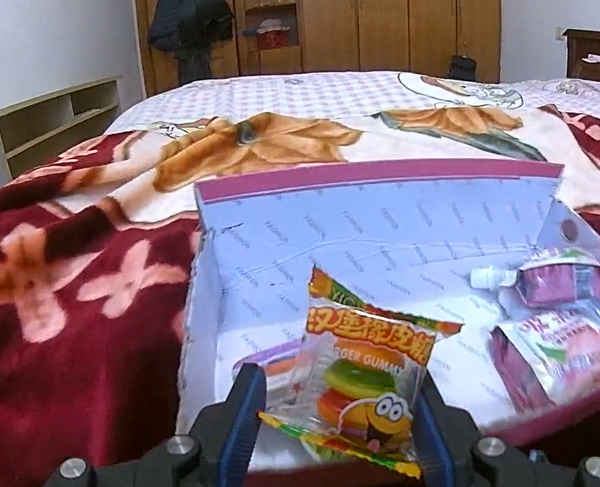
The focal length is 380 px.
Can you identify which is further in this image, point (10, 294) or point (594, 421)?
point (10, 294)

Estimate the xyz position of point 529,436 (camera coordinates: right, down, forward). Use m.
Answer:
(0.111, 0.092, 0.138)

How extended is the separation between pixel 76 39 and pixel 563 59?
3099 millimetres

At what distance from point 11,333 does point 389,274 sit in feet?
1.013

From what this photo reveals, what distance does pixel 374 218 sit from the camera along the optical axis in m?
0.258

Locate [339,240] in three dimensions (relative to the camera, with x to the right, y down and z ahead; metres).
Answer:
(0.028, -0.002, 0.266)

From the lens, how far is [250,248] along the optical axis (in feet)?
0.854

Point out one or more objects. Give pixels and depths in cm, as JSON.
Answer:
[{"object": "pink box", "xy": [558, 419], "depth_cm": 13.2}, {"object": "burger gummy pack", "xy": [368, 367], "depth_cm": 9.8}]

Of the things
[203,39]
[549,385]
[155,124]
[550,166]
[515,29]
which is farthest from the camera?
[203,39]

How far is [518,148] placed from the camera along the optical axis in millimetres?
552

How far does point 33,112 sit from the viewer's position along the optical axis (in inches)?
46.99

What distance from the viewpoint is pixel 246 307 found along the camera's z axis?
259 millimetres

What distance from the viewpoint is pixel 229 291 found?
27.6 centimetres

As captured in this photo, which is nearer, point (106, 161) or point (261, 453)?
point (261, 453)

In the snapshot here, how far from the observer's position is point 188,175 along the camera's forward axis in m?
0.505

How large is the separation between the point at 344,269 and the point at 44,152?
1.531 m

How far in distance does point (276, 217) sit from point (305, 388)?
0.161m

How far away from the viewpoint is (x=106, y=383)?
7.28 inches
